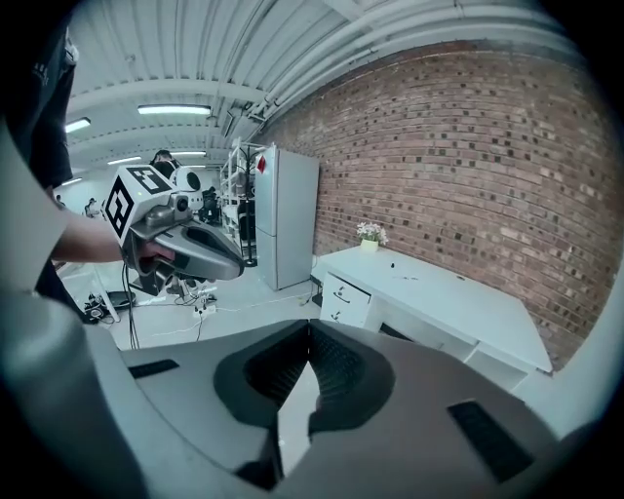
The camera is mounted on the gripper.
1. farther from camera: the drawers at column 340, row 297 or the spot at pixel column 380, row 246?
The spot at pixel column 380, row 246
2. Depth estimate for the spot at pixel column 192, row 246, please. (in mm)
138 millimeters
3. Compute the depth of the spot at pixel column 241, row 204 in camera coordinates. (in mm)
2248 millimeters
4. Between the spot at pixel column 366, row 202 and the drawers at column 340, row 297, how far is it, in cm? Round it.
89 centimeters
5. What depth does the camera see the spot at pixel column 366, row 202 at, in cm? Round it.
126 centimeters
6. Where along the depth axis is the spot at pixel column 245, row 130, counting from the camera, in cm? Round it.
271 centimeters
